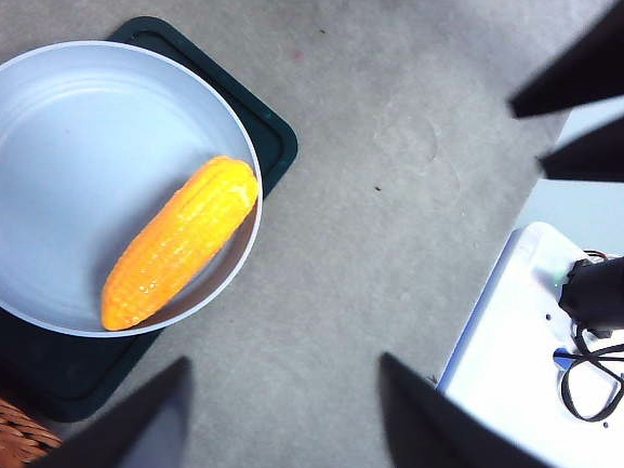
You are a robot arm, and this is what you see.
<question>What's the grasp width for the corn, in centimeters?</question>
<answer>4</answer>
<question>Can u tell how long the corn is
[centimeters]</question>
<answer>14</answer>
<question>Please determine how far apart the white box at (538, 336) and the corn at (182, 242) are. [centimeters]</question>
<answer>32</answer>
<question>Need depth of the corn from the camera. [centimeters]</question>
<answer>30</answer>
